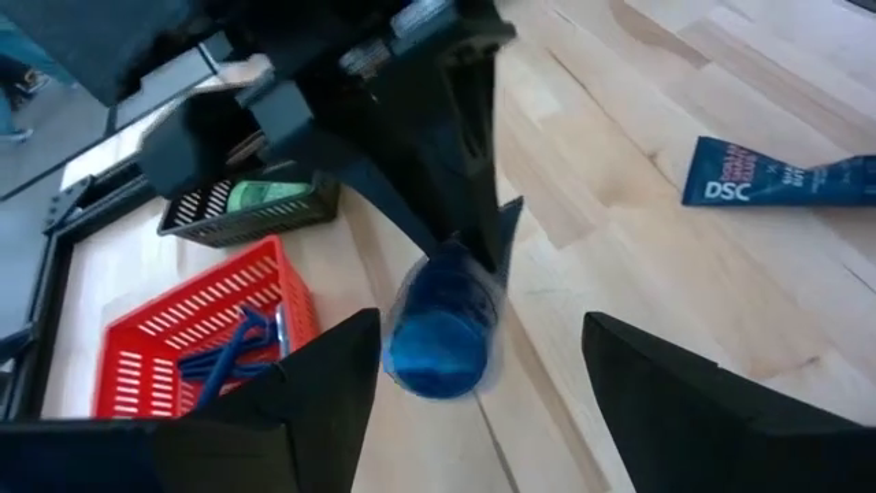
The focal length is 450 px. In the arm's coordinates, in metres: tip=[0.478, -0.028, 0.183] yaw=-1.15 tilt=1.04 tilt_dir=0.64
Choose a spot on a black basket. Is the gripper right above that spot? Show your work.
Black basket: pixel (253, 206)
Where the gripper would land: (482, 328)
Gap right in the picture ≈ -0.209 m
Gap up in the picture ≈ 0.193 m
Picture right, in the arm's axes = (cos(yaw), sin(yaw)) = (cos(-1.15), sin(-1.15)) = (0.408, -0.913)
Picture up, in the arm's axes = (-sin(yaw), cos(yaw)) = (0.913, 0.408)
Move = gap right × picture right + gap up × picture up = -0.209 × (0.408, -0.913) + 0.193 × (0.913, 0.408) = (0.091, 0.270) m
Goal = tip + move = (0.478, -0.028) + (0.091, 0.270) = (0.569, 0.242) m
Length of the move = √(0.091² + 0.270²) = 0.285 m
Lined up (within 0.02 m)? 0.285 ≥ 0.02, so no
